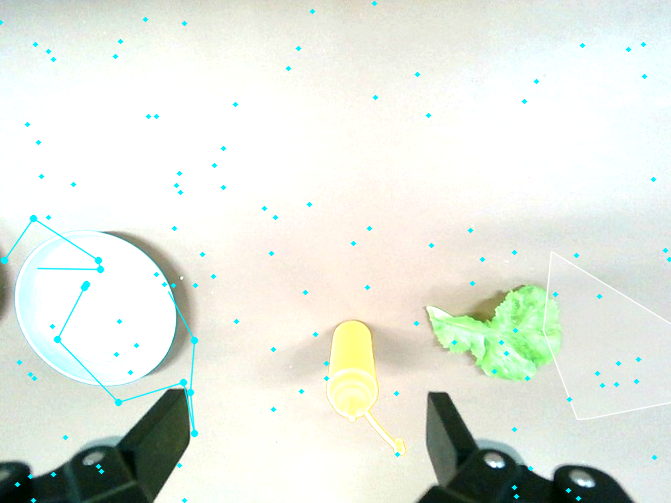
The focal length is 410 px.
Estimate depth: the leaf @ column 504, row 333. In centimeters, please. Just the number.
49.5
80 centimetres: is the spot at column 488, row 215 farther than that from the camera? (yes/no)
No.
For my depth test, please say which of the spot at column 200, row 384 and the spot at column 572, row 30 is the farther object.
spot at column 200, row 384
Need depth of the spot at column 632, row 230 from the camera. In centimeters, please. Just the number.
47.9
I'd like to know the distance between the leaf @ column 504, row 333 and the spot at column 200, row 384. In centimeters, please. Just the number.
39.8
